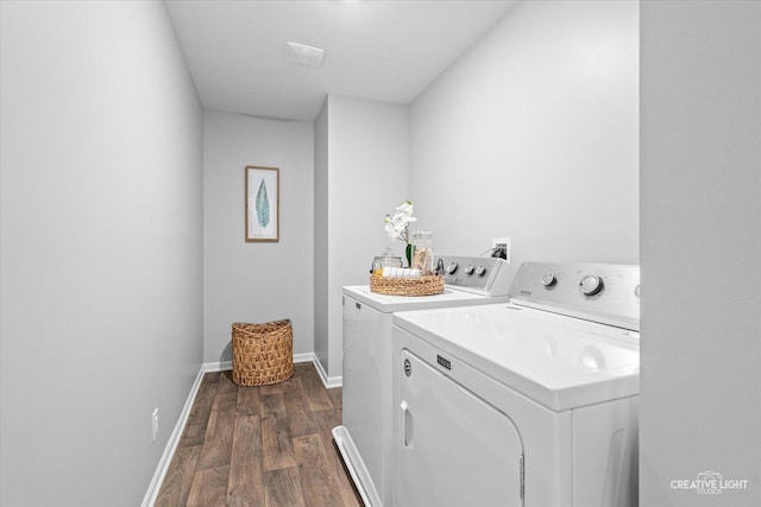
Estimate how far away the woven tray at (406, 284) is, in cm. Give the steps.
Edge pixels: (369, 285), (444, 285)
True span ≈ 32.3 cm
Span in pixels = 444 − 369 = 75 px
Focal length ≈ 370 px
Depth = focal length × true span / span in pixels = 370 × 32.3 / 75 = 159.3 cm
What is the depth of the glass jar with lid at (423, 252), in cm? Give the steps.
Edge pixels: (423, 231), (423, 273)
True span ≈ 21.7 cm
Span in pixels = 273 − 231 = 42 px
Depth = focal length × true span / span in pixels = 370 × 21.7 / 42 = 191.2 cm
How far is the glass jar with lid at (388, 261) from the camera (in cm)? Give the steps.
Edge pixels: (371, 262), (403, 262)
True span ≈ 16.5 cm
Span in pixels = 403 − 371 = 32 px
Depth = focal length × true span / span in pixels = 370 × 16.5 / 32 = 190.8 cm
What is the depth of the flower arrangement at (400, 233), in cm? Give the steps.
Edge pixels: (411, 202), (407, 264)
True span ≈ 30.2 cm
Span in pixels = √((411 − 407)² + (264 − 202)²) = 62 px
Depth = focal length × true span / span in pixels = 370 × 30.2 / 62 = 180.2 cm
